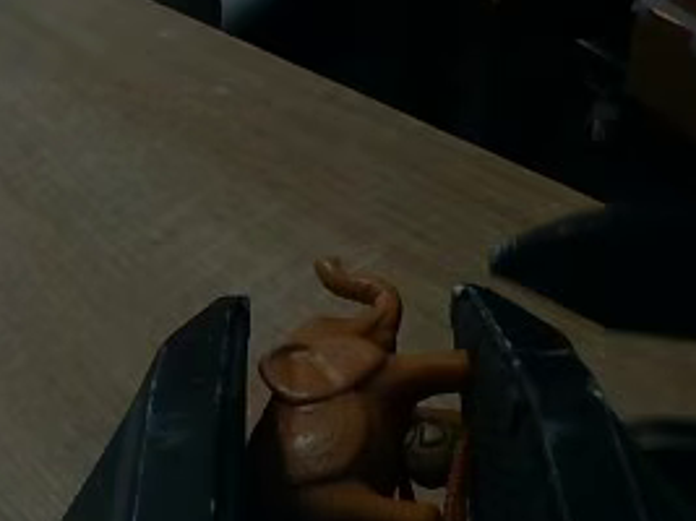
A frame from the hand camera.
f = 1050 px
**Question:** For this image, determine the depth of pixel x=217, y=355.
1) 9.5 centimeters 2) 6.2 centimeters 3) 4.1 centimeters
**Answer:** 1)

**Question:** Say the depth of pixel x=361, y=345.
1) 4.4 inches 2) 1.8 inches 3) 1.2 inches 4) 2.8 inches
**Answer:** 1)

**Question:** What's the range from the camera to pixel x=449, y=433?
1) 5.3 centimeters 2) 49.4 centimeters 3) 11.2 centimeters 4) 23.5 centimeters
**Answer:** 3)

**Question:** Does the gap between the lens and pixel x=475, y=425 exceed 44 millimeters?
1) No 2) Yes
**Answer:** 2)

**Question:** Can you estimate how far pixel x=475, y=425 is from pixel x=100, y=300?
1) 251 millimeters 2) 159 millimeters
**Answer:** 1)

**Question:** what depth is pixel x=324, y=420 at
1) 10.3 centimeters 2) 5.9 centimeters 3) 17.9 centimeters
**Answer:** 1)

